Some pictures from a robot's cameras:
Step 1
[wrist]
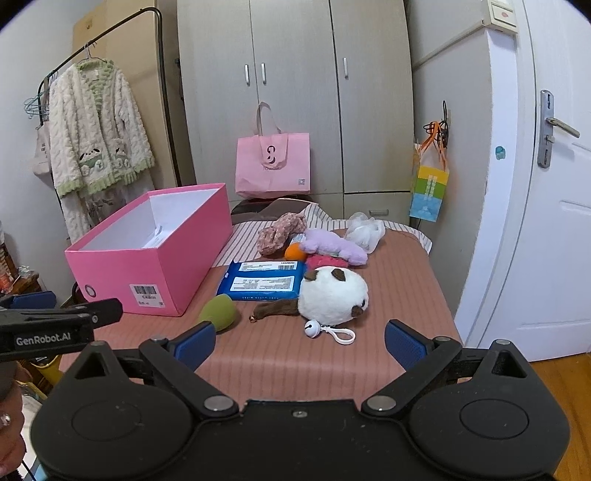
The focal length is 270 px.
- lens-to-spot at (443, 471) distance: 3.5 cm
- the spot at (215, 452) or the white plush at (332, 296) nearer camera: The spot at (215, 452)
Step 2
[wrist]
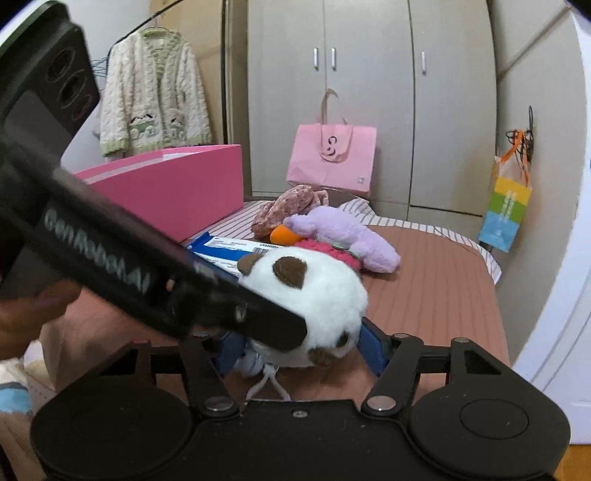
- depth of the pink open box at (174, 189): 30.7 cm
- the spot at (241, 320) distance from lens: 8.5 cm
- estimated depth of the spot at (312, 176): 97.0 cm
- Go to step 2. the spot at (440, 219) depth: 102.4 cm
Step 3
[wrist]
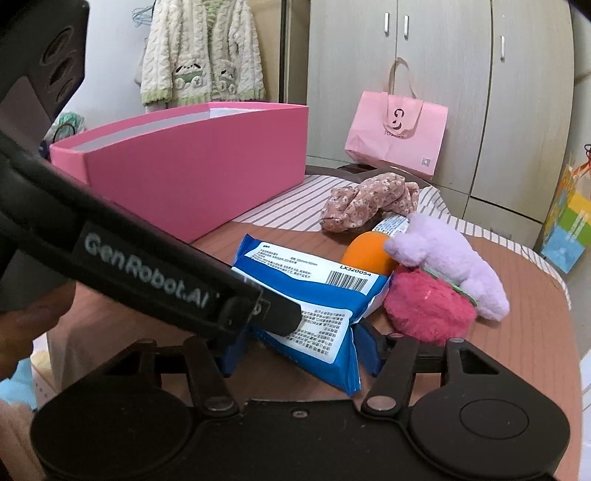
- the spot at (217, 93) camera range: 96.2 cm
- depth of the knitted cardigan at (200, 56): 81.4 cm
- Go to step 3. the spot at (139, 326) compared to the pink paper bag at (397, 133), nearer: The spot at (139, 326)
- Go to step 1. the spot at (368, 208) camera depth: 130.1 cm
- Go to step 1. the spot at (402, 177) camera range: 121.3 cm
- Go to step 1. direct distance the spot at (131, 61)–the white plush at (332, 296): 160.0 cm
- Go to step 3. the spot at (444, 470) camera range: 3.4 cm
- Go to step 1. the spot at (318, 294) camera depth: 30.6 cm
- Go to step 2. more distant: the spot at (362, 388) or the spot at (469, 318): The spot at (469, 318)
